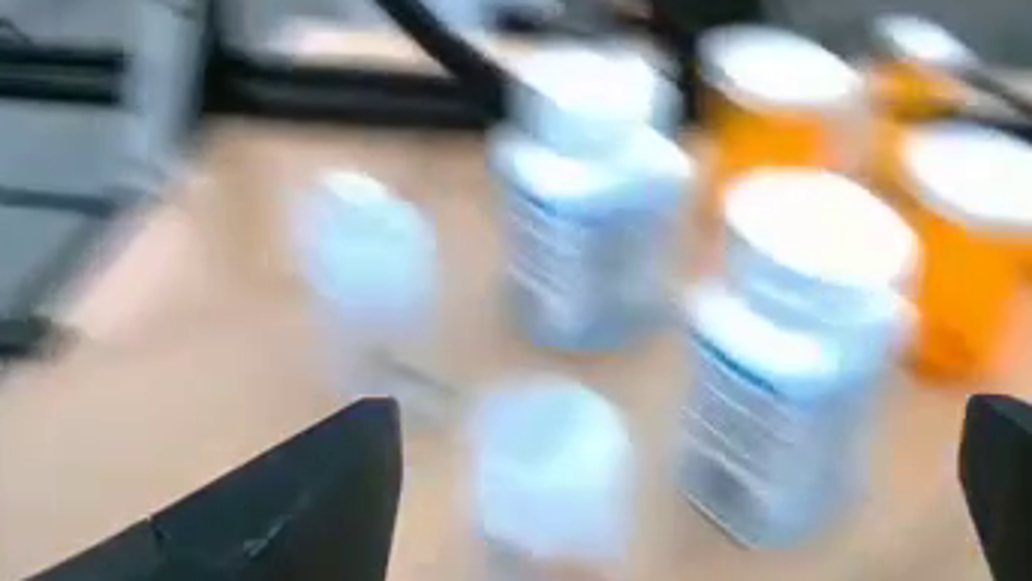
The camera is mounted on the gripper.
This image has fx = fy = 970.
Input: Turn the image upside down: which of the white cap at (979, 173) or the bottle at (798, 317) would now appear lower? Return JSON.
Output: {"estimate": "the white cap"}
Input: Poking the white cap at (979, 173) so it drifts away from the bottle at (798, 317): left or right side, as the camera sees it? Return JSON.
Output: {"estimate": "left"}
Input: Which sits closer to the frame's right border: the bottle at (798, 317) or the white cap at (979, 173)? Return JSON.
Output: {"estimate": "the white cap"}
